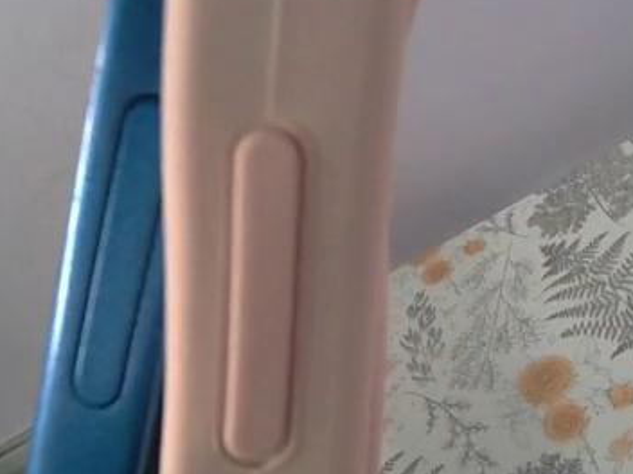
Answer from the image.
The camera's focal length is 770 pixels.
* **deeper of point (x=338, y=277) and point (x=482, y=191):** point (x=482, y=191)
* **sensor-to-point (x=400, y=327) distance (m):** 0.653
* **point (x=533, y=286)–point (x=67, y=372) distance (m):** 0.570
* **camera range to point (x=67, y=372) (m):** 0.063
